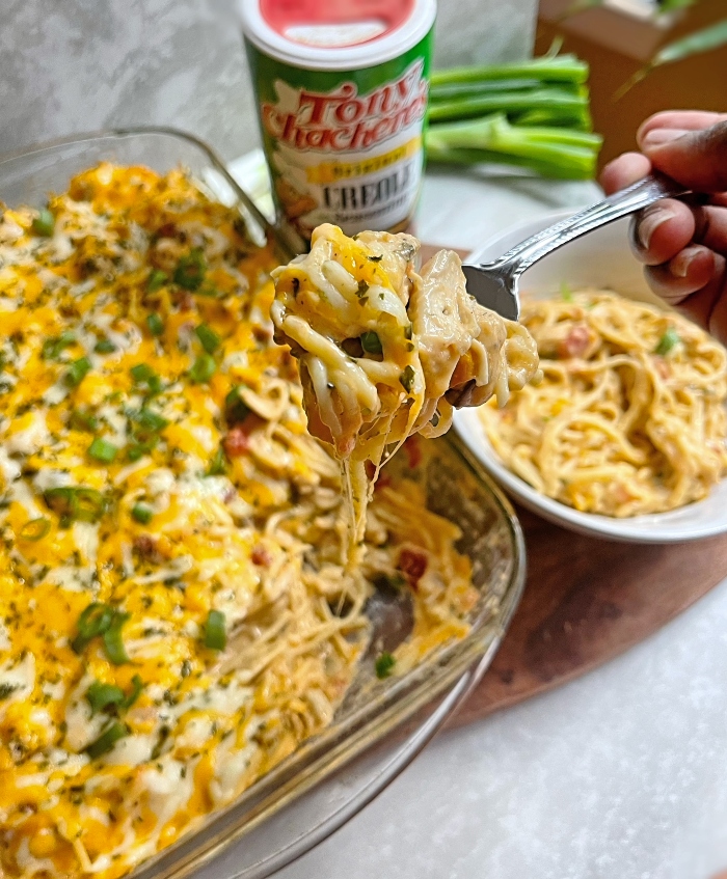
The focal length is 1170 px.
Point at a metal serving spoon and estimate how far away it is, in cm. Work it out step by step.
Location: (554, 237)
Opposite edges: (473, 295), (666, 176)
Apparent size = √((666 - 473)² + (295 - 176)²) = 227 px
Real size ≈ 6.4 cm
Depth = focal length · real size / apparent size = 1170 · 6.4 / 227 = 33.0 cm
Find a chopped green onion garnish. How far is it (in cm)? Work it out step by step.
Location: (75, 504)
Opposite edges: (44, 499), (105, 509)
Apparent size = √((105 - 44)² + (509 - 499)²) = 62 px
Real size ≈ 1.7 cm
Depth = focal length · real size / apparent size = 1170 · 1.7 / 62 = 32.1 cm
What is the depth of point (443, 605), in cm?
34.8
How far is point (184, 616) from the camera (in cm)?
32.2
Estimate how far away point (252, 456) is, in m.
0.351
